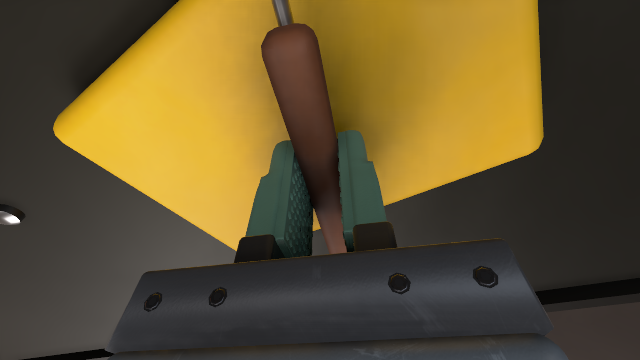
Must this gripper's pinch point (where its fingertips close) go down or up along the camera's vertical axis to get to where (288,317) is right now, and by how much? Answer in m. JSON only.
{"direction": "down", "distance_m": 0.037}

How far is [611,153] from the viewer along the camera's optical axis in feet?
0.581

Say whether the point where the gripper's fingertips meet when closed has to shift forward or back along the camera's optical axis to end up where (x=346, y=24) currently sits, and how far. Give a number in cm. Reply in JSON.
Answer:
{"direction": "back", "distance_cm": 3.2}

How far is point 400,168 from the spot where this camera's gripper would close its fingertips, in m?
0.047

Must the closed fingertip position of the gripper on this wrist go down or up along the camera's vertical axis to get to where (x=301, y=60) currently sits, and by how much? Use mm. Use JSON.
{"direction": "up", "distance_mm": 29}

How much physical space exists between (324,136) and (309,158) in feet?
0.039

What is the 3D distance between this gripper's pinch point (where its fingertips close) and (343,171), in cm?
3.4

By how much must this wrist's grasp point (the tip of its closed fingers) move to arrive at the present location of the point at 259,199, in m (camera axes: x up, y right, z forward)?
(-0.014, -0.024, -0.035)

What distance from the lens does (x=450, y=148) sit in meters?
0.140

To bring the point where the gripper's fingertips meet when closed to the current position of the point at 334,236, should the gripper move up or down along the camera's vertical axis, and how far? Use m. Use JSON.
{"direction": "down", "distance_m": 0.037}

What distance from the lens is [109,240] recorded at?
25.4cm

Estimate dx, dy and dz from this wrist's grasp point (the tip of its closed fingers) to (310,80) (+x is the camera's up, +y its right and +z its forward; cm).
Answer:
(2.5, -0.5, -4.6)

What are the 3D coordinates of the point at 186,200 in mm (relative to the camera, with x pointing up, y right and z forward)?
(-13, -84, 170)

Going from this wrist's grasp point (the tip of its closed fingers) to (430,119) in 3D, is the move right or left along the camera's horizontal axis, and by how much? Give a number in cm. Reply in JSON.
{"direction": "right", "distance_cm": 5.0}

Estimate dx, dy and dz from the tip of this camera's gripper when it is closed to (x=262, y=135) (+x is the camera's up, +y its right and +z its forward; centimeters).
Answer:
(1.6, -3.1, 0.3)

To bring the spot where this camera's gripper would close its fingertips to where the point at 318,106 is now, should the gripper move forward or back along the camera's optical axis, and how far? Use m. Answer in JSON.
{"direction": "back", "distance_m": 0.040}

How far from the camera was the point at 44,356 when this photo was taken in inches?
22.74

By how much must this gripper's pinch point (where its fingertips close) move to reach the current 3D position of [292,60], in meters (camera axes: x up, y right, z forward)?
(0.029, -0.010, -0.051)

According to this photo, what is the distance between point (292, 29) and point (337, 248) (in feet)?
0.374
